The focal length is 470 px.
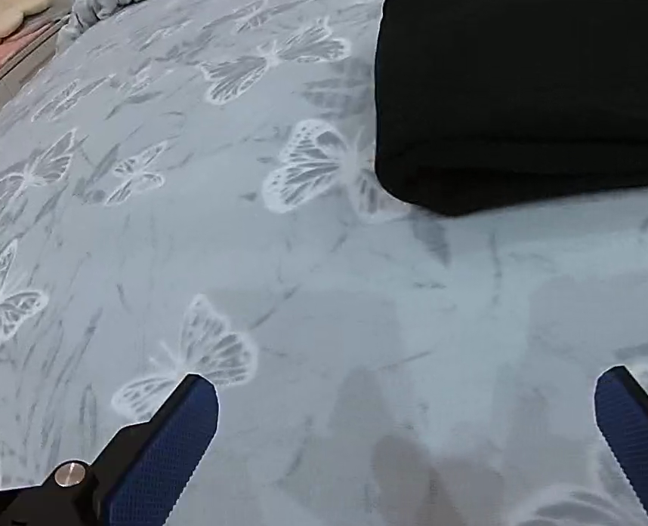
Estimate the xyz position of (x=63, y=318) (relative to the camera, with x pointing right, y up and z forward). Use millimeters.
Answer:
(-161, -35, 253)

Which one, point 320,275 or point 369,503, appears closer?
point 369,503

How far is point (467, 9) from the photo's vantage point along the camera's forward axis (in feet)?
0.875

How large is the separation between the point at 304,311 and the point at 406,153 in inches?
3.31

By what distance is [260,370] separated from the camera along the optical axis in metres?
0.196

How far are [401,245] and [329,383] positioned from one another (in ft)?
0.250

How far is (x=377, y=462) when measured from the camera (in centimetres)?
15.6

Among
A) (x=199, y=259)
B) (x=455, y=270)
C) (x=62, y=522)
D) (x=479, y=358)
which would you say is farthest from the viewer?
(x=199, y=259)

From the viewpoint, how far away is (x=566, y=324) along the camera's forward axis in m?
0.167

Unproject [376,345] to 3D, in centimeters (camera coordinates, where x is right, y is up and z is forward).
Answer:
(2.1, -3.4, 18.8)

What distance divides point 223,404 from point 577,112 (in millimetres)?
200

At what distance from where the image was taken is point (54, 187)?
369 millimetres

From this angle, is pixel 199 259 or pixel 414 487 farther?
pixel 199 259

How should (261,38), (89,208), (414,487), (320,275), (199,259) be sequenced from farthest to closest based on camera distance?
(261,38) → (89,208) → (199,259) → (320,275) → (414,487)

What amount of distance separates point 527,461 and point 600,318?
0.220ft

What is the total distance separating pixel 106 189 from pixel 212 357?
0.663 feet

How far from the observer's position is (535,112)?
181mm

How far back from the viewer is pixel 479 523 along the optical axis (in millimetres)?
131

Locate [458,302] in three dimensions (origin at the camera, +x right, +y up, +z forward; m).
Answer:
(0.056, -0.017, 0.189)

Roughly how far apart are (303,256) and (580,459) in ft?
0.512

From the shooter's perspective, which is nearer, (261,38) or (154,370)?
(154,370)

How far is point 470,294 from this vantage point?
0.625 feet

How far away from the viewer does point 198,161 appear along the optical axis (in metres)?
0.320
